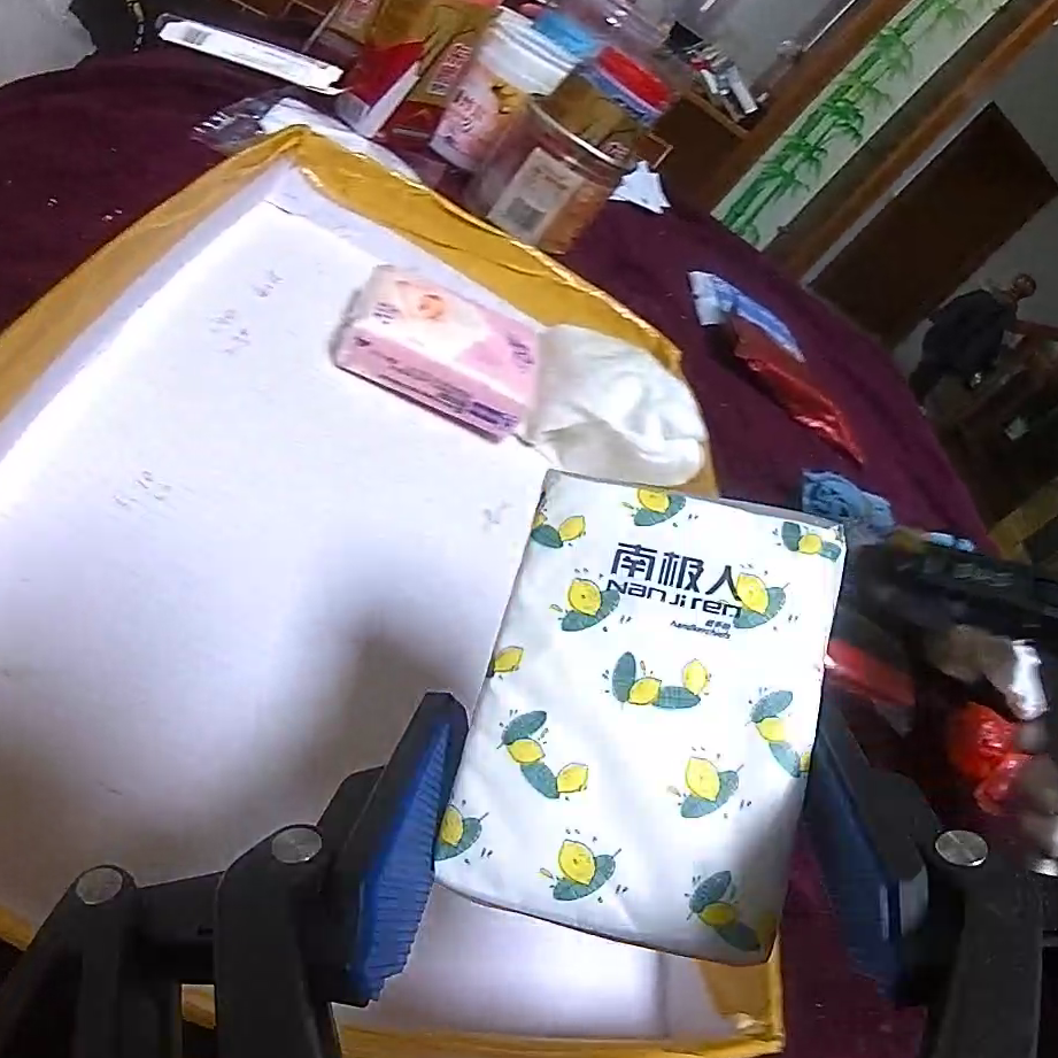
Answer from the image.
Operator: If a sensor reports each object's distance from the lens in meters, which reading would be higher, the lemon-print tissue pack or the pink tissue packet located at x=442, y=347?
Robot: the pink tissue packet
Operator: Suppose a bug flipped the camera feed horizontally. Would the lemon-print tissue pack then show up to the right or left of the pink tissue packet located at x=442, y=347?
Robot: left
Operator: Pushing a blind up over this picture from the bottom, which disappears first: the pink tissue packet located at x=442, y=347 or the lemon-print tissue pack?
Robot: the lemon-print tissue pack
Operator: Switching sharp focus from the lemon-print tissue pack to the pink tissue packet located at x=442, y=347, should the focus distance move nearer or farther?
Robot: farther
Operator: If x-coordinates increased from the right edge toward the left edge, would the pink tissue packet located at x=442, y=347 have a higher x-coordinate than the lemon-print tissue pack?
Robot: yes
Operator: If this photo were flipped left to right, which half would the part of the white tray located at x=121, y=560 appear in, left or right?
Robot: right
